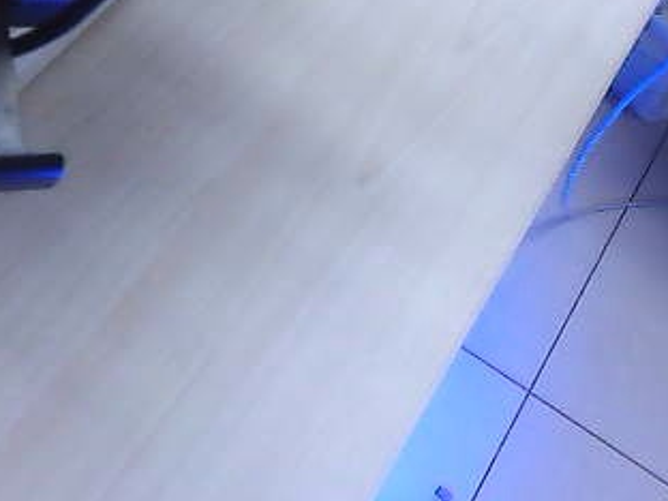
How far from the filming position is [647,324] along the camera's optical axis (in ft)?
3.951

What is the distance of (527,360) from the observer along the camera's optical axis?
3.791 feet

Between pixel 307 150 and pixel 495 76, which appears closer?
pixel 307 150

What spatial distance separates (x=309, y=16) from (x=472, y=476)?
32.16 inches

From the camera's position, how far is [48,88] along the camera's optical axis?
1.072 feet

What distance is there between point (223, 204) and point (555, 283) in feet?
3.074

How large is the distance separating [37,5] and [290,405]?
0.486 feet

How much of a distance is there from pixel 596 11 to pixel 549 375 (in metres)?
0.815

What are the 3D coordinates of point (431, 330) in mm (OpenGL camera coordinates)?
(32, -26, -319)

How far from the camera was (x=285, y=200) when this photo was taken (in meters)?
0.327

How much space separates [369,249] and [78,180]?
0.321 feet

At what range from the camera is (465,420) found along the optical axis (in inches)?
43.77

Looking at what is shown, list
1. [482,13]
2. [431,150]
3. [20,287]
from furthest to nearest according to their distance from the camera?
[482,13], [431,150], [20,287]

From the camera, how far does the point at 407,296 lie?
0.322 m

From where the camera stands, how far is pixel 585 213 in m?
1.257

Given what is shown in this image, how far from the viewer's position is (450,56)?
0.365m

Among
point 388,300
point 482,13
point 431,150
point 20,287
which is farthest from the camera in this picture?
point 482,13

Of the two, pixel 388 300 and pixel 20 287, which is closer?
pixel 20 287

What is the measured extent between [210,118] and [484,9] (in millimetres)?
122

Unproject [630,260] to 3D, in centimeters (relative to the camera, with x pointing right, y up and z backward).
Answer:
(37.7, -1.2, -123.9)

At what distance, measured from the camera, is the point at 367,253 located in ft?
1.066

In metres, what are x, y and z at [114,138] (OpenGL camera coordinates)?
(-0.074, 0.038, -0.325)

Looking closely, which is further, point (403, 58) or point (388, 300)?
point (403, 58)
